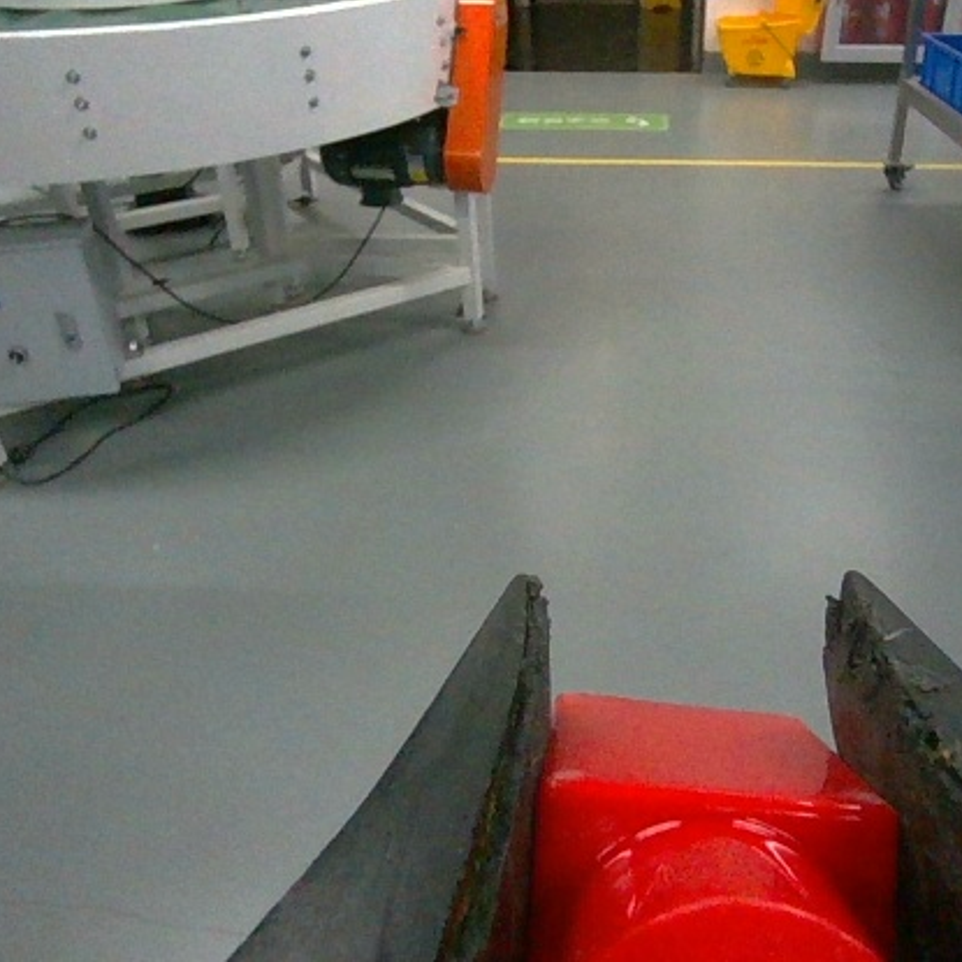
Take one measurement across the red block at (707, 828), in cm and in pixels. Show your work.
Physical size ≈ 3.0 cm
Opposite edges: (538, 828), (895, 828)
Apparent size = 895 - 538 = 357 px
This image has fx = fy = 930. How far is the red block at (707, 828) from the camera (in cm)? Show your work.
Distance = focal length · physical size / apparent size = 930 · 3.0 / 357 = 7.8 cm
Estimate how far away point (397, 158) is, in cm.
206.8
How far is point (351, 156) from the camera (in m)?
2.085
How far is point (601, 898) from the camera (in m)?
0.071
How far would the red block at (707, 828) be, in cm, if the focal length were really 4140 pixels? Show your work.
Distance = focal length · physical size / apparent size = 4140 · 3.0 / 357 = 34.8 cm
